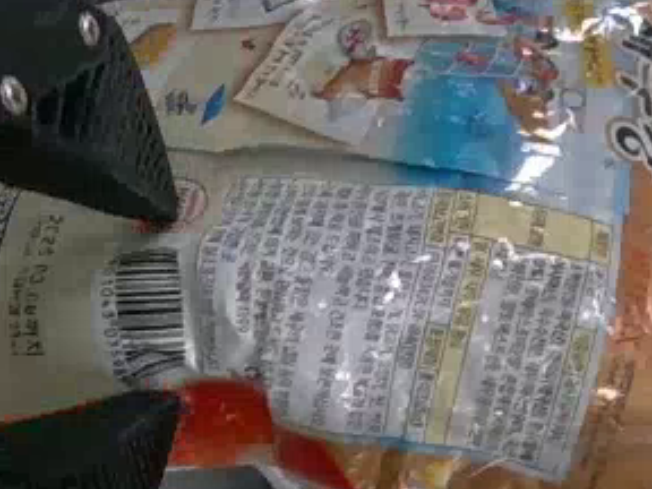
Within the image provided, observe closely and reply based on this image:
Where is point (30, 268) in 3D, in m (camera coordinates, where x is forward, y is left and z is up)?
(0.206, 0.063, -0.006)

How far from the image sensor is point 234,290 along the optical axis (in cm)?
18.7

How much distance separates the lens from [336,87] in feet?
0.688

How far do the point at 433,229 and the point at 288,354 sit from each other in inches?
1.54

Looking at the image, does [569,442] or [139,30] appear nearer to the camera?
[569,442]

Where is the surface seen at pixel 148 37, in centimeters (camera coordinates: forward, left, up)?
(23.7, 4.3, 5.2)

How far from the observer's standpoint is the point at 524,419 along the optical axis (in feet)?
0.576

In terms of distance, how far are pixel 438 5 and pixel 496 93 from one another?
0.115 feet

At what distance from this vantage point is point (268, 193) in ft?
0.650

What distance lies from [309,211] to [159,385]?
4.8 cm

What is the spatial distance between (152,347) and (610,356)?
94 millimetres

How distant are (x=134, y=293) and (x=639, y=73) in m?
0.124

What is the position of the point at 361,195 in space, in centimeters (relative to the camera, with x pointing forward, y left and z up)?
(19.3, -0.8, 1.0)

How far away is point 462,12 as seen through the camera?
0.221 metres

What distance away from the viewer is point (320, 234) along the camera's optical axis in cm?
18.9

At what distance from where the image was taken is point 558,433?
6.86 inches

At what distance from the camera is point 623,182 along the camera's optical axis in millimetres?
192

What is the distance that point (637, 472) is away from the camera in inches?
6.65
